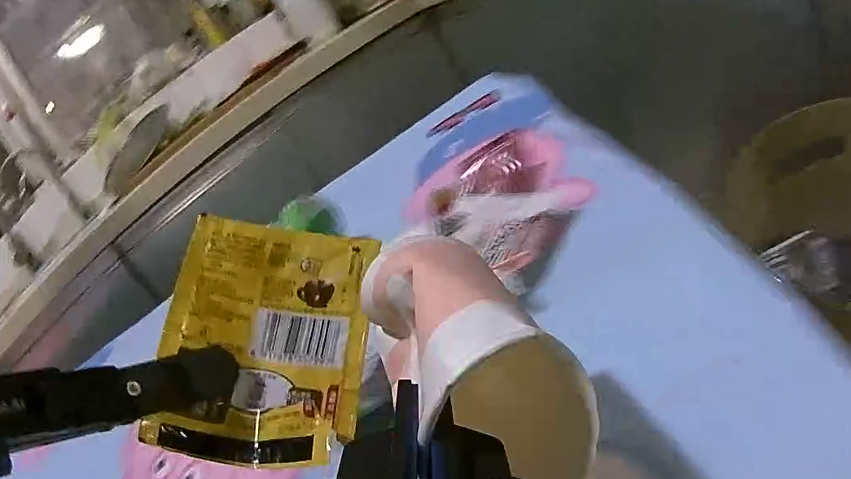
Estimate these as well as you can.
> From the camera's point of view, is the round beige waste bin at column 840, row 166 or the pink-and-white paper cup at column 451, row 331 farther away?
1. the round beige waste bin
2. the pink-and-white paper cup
1
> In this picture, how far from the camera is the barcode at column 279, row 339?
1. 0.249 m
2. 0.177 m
2
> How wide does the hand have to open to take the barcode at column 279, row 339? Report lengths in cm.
1.8 cm
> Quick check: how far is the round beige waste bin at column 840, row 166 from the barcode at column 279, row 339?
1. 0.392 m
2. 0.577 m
1
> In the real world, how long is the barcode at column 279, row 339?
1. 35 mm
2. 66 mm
1
